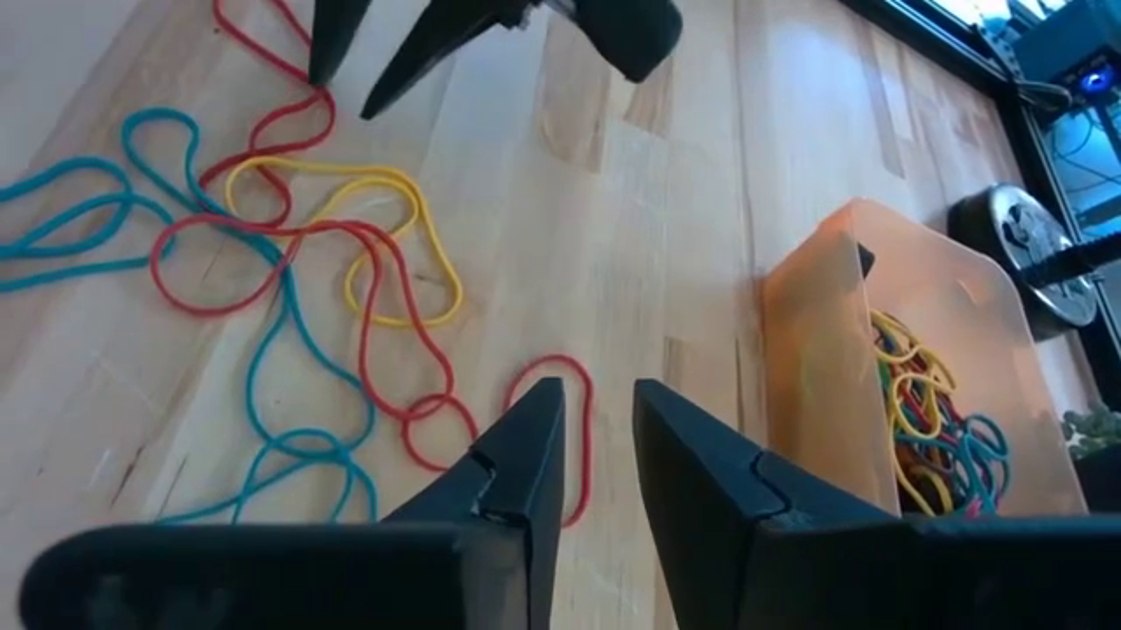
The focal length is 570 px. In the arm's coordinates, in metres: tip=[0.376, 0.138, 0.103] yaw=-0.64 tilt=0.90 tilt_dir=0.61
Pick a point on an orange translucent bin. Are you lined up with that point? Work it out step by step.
Orange translucent bin: at (936, 282)
Spot straight below the gripper: (468, 500)
Gap right in the picture ≈ 0.255 m
Gap up in the picture ≈ 0.130 m
Picture right, in the arm's axes = (cos(yaw), sin(yaw)) = (cos(-0.64), sin(-0.64)) = (0.802, -0.597)
Picture up, in the arm's axes = (-sin(yaw), cos(yaw)) = (0.597, 0.802)
Move = gap right * picture right + gap up * picture up = 0.255 * (0.802, -0.597) + 0.130 * (0.597, 0.802) = (0.282, -0.048) m
Goal = tip + move = (0.376, 0.138) + (0.282, -0.048) = (0.658, 0.090) m
Distance to move = sqrt(0.282^2 + (-0.048)^2) = 0.286 m
Lined up (within 0.02 m)? 0.286 >= 0.02, so no
